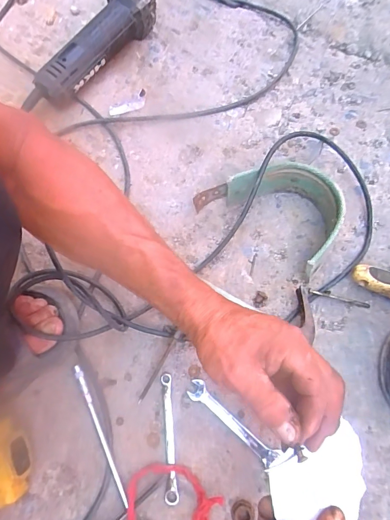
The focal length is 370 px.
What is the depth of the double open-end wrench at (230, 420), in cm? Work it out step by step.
Edge pixels: (190, 384), (273, 461)
Physical size across the line of sight ~ 13.5 cm
Size in pixels = sqrt((273 - 190)**2 + (461 - 384)**2) = 113 px
Depth = focal length * physical size / size in pixels = 370 * 13.5 / 113 = 44.2 cm
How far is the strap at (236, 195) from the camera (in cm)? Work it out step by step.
Edge pixels: (194, 196), (316, 269)
Physical size across the line of sight ~ 19.1 cm
Size in pixels = sqrt((316 - 194)**2 + (269 - 196)**2) = 142 px
Depth = focal length * physical size / size in pixels = 370 * 19.1 / 142 = 49.8 cm
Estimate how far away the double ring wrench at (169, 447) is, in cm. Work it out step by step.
Edge pixels: (167, 372), (172, 506)
Physical size across the line of sight ~ 15.7 cm
Size in pixels = sqrt((172 - 167)**2 + (506 - 372)**2) = 134 px
Depth = focal length * physical size / size in pixels = 370 * 15.7 / 134 = 43.4 cm
